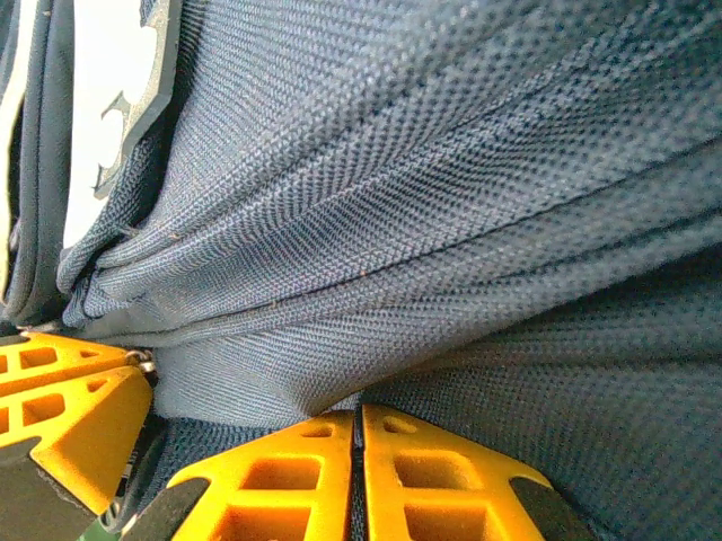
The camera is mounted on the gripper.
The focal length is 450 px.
> Give me the depth of pixel (61, 502).
12.0 centimeters
> Camera-to-pixel (251, 41) range?
6.7 centimeters
> Compute the depth of pixel (385, 450) in camera coordinates.
7.2 centimeters
